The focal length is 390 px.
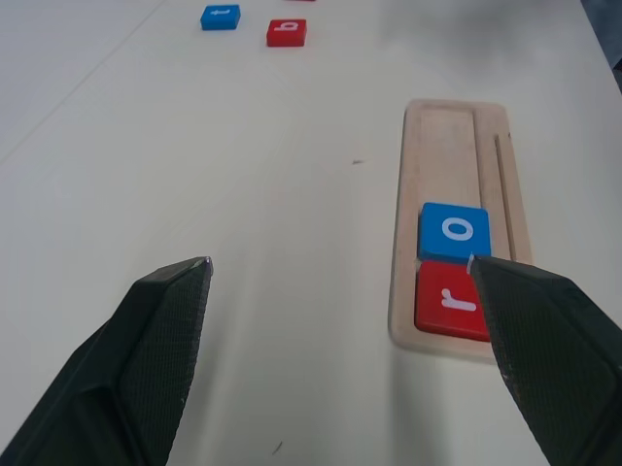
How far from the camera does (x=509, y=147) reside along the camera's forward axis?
204 millimetres

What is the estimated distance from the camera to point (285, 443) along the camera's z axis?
0.128m

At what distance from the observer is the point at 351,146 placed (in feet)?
0.712

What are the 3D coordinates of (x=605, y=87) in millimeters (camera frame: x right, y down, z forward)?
(187, -94, 240)

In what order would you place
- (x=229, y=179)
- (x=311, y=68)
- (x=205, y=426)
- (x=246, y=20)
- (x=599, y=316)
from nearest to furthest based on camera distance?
(x=599, y=316) → (x=205, y=426) → (x=229, y=179) → (x=311, y=68) → (x=246, y=20)

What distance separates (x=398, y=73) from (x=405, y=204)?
4.87 inches

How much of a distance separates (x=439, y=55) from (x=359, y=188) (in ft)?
0.477

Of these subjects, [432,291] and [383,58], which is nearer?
[432,291]

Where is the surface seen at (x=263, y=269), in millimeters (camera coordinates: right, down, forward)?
(-21, 15, 171)

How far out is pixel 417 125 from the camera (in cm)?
22.0

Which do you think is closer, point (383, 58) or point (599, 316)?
point (599, 316)

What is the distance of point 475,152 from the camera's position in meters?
0.204

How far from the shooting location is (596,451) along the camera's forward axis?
6.1 cm

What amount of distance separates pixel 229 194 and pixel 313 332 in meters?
0.088

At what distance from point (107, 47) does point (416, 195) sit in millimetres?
288

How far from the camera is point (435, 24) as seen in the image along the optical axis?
0.302 m

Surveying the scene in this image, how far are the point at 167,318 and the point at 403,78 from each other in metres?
0.238

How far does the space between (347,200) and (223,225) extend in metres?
0.062

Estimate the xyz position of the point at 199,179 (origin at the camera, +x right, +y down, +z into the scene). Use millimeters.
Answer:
(-60, -30, 208)

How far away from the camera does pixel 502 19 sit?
11.87 inches

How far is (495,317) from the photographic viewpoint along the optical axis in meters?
0.091

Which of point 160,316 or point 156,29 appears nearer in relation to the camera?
point 160,316

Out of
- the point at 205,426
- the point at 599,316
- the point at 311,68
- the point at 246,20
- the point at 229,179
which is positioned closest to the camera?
the point at 599,316
